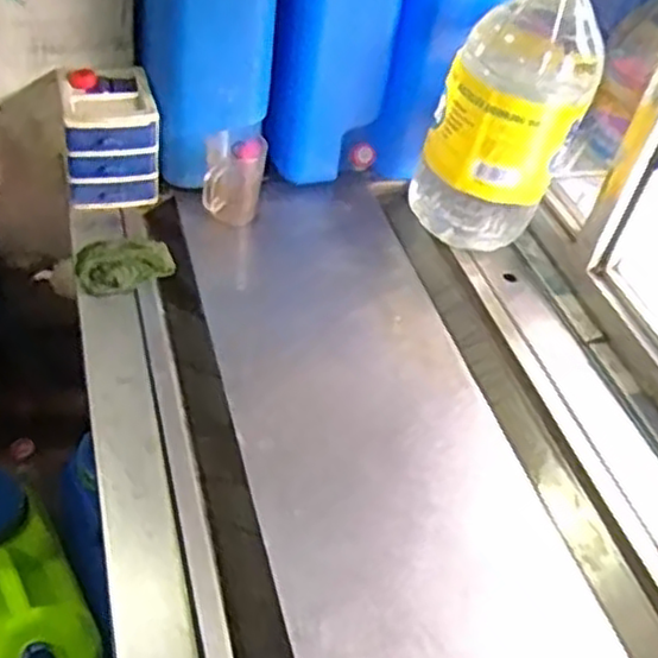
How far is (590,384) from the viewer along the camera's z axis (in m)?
1.15

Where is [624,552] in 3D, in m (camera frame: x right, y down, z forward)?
(0.332, 0.253, 0.966)

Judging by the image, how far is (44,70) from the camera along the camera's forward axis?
1175 mm

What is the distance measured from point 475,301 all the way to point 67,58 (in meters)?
0.71

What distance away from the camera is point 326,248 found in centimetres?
123.8

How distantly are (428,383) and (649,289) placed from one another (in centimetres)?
38.8

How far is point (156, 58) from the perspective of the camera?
116.2cm

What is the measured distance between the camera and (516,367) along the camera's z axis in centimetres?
116.7

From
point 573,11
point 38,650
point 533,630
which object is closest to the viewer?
point 533,630

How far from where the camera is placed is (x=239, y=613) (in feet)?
2.77

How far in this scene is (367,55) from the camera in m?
1.20

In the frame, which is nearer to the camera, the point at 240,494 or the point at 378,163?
the point at 240,494

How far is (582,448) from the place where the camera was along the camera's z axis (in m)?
1.08

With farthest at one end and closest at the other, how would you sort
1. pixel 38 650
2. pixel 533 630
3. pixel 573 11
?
pixel 573 11 → pixel 38 650 → pixel 533 630

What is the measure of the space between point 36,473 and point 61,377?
0.26m

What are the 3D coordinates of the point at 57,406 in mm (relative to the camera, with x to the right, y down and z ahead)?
(-517, 149, 1520)

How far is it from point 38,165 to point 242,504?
28.87 inches

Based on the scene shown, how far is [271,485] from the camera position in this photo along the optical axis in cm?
92.1

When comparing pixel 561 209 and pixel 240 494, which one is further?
pixel 561 209

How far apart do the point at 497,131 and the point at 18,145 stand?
739 millimetres

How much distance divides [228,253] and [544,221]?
1.551ft

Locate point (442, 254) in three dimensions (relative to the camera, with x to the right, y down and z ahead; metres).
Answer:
(0.172, -0.114, 1.274)

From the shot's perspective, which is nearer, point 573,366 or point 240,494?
point 240,494
